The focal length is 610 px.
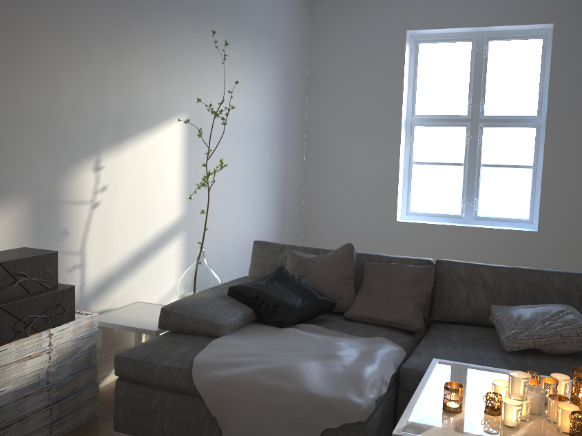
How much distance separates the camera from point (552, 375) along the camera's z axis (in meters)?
2.04

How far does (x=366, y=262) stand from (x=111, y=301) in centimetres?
142

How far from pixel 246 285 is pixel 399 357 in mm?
852

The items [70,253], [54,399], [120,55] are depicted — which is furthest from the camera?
[120,55]

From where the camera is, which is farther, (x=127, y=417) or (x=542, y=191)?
(x=542, y=191)

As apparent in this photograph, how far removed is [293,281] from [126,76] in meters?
1.44

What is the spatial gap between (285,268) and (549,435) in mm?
1751

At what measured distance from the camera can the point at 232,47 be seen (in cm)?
442

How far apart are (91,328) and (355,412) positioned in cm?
135

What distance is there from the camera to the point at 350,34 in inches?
222

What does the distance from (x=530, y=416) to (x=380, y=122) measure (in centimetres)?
403

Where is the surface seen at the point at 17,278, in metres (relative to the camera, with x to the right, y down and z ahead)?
(-1.11, 0.25, 2.46)

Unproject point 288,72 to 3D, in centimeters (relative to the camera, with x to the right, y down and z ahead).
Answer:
(-2, -129, 541)

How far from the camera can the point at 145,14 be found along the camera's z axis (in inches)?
136

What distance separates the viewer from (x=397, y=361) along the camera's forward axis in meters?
2.63

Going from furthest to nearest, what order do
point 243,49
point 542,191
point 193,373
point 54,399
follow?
1. point 542,191
2. point 243,49
3. point 54,399
4. point 193,373

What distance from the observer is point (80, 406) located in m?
2.78

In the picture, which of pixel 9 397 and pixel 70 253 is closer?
pixel 9 397

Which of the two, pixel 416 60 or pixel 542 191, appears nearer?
pixel 542 191

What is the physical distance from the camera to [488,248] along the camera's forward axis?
5347mm

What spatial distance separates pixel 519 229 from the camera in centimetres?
531

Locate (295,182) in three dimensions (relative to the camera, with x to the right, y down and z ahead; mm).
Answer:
(38, -331, 5748)

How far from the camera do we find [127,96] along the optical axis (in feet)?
11.0
